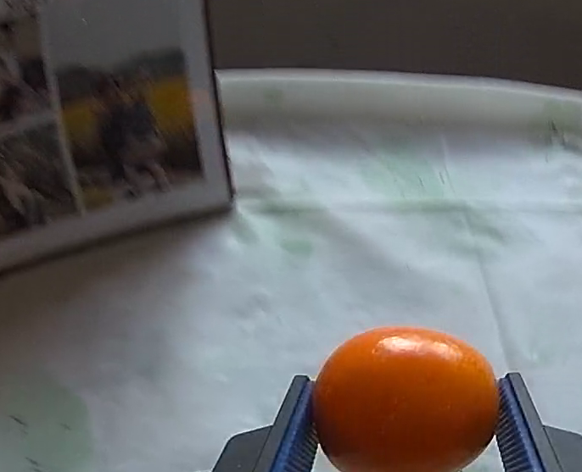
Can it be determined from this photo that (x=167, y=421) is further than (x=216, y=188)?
No

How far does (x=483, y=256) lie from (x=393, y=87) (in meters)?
0.14

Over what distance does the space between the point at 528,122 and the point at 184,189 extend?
0.23 m

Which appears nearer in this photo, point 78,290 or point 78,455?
point 78,455

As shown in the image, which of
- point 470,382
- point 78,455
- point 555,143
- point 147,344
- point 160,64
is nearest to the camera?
point 470,382

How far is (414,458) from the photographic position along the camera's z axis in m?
0.10

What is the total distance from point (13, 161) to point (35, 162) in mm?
12

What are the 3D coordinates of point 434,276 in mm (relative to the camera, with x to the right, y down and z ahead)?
(69, 20, 243)

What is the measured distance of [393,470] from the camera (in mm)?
102

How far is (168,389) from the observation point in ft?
0.68

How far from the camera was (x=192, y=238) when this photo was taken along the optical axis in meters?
0.27

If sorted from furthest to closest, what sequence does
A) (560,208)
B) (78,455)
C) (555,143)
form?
(555,143) > (560,208) > (78,455)

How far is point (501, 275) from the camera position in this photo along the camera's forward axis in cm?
24.2

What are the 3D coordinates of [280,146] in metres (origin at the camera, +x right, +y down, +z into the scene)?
(-0.008, -0.056, 0.323)

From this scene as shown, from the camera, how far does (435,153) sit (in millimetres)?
314

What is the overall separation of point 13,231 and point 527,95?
1.115 feet

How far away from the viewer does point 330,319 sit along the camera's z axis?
22.9cm

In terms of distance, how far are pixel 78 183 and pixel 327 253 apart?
133 mm

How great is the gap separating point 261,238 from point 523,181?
162mm

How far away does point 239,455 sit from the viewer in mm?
92

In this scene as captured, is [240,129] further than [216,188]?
Yes

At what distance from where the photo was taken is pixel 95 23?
0.23 metres

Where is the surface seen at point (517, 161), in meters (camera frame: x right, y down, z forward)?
(0.143, -0.049, 0.309)
